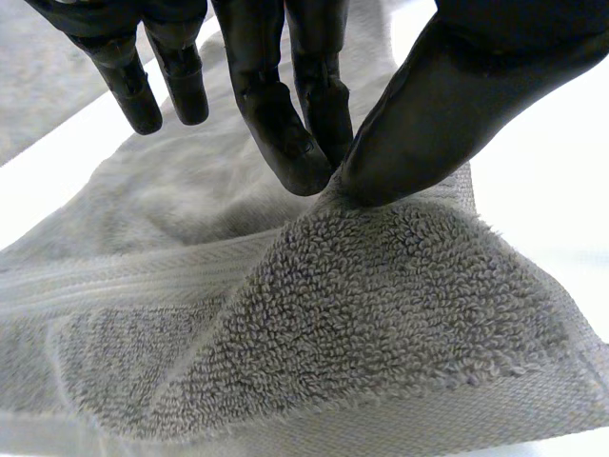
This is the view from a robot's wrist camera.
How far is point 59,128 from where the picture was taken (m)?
0.674 metres
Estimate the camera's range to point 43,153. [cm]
59.9 centimetres
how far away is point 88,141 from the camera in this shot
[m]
0.565 metres
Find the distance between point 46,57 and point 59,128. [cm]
12.0 centimetres
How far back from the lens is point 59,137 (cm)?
63.1 centimetres
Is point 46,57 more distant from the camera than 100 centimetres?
nope
